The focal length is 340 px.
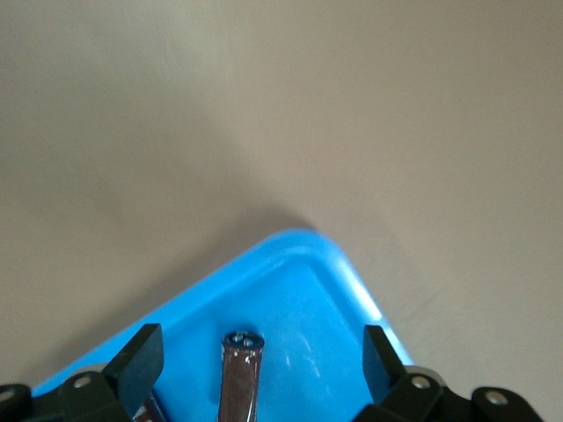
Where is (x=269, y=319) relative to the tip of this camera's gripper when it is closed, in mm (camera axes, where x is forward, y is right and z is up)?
(73, 0, -11)

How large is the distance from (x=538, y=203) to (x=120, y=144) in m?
0.300

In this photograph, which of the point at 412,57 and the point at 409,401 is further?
the point at 412,57

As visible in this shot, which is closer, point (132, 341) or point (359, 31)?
point (132, 341)

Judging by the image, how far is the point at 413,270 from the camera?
0.806 feet

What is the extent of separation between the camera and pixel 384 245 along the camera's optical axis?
0.800ft

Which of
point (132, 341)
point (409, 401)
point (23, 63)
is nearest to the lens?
point (409, 401)

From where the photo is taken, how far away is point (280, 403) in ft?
0.791

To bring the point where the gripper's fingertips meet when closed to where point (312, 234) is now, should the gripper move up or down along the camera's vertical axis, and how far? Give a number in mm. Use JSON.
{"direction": "up", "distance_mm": 50}

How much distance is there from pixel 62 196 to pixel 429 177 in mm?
257

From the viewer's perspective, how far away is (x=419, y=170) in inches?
9.49

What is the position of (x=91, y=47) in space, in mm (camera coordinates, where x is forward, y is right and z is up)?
(227, -130, 112)

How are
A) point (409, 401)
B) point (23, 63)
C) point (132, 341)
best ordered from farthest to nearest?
point (23, 63) → point (132, 341) → point (409, 401)

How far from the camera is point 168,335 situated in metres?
0.230

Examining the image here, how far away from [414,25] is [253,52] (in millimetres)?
113

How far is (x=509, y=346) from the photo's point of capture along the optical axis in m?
0.252

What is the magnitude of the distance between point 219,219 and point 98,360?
0.115 meters

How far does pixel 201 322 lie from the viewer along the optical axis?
0.235 metres

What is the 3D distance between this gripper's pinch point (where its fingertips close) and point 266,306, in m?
0.072

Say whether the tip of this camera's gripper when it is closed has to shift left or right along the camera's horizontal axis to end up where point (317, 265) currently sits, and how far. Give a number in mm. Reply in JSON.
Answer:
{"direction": "right", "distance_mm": 32}

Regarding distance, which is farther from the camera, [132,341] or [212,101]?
[212,101]

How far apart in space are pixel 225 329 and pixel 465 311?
0.175 m

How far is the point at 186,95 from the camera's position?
232 mm

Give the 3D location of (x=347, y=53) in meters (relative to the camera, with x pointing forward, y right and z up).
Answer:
(0.234, 0.044, 0.112)

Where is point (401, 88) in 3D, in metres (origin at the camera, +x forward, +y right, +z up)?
(0.237, 0.082, 0.088)

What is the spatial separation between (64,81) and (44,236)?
0.350 feet

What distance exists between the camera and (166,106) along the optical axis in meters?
0.232
